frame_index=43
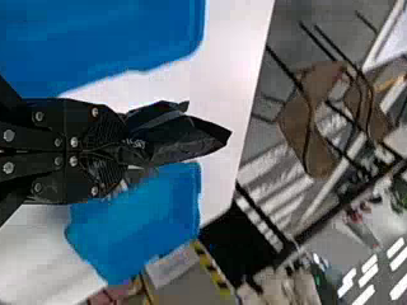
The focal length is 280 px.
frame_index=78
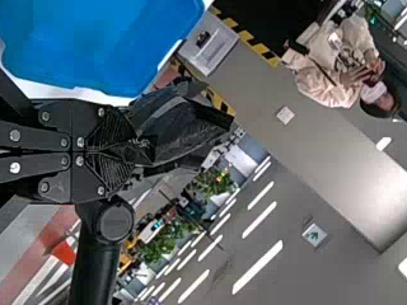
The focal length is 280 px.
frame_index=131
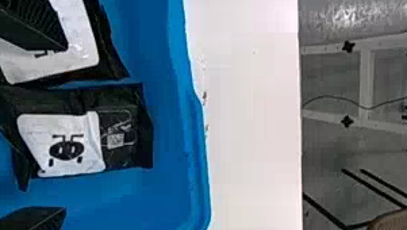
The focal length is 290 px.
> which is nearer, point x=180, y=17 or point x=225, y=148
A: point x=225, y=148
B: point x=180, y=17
B
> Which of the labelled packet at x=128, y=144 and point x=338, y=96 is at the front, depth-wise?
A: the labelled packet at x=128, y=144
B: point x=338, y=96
A
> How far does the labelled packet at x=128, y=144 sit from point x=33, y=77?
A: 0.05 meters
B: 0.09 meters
B
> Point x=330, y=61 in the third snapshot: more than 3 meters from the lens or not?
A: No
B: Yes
A
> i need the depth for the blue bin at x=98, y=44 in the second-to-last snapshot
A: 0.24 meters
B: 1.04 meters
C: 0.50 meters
C
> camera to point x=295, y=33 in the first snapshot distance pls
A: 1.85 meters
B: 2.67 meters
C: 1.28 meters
A
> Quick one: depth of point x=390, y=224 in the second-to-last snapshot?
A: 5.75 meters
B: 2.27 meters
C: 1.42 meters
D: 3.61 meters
B
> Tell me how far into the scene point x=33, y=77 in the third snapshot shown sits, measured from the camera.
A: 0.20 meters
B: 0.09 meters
A
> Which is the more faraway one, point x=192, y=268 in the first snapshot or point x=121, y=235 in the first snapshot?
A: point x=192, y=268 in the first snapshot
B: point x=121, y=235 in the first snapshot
A
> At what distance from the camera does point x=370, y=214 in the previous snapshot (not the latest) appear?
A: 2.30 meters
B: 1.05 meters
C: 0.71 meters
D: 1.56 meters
A
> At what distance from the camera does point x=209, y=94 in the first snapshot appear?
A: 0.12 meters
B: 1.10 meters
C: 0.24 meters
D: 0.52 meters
D
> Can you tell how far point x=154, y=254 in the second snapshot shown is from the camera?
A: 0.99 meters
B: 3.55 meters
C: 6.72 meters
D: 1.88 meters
C
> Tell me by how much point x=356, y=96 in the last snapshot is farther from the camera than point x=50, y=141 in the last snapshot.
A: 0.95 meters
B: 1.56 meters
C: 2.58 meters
B
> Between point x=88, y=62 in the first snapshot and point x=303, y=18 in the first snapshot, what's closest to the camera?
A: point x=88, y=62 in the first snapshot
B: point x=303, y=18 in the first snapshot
A
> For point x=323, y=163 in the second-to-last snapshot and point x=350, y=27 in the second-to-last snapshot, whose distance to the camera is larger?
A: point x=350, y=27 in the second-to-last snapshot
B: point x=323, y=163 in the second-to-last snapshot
B
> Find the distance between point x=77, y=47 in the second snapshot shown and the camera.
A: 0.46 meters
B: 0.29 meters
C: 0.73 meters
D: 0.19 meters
A
